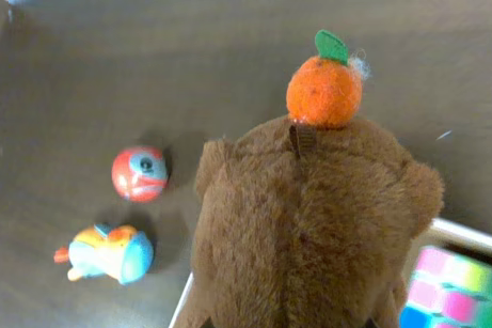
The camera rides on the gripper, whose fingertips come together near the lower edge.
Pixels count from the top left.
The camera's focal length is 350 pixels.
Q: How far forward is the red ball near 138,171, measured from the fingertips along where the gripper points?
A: About 26.9 centimetres along the axis.
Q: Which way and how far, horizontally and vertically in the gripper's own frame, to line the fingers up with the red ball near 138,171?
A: Move 15.1 centimetres left and 6.2 centimetres down.
